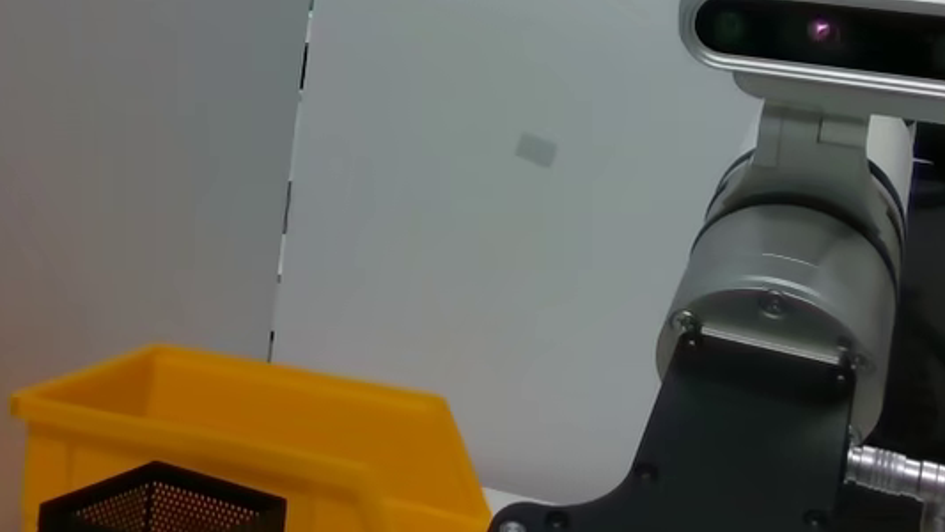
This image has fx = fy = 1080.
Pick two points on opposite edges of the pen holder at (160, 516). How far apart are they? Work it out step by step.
Physical size ≈ 9.5 cm
Edges: (39, 508), (286, 508)
Size in the image = 286 − 39 = 247 px
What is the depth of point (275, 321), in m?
0.878
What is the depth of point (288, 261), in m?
0.875
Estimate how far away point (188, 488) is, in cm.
47.0
